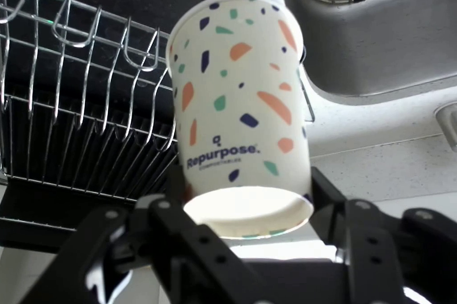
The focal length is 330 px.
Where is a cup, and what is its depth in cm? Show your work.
Location: (234, 49)
Edges: (175, 119), (302, 111)
Span in pixels = √((302 - 175)² + (119 - 111)²) = 127 px
True span ≈ 6.0 cm
Depth = focal length · true span / span in pixels = 330 · 6.0 / 127 = 15.6 cm
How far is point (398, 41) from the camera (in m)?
0.53
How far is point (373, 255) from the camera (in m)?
0.09
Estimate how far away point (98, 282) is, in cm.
9.3
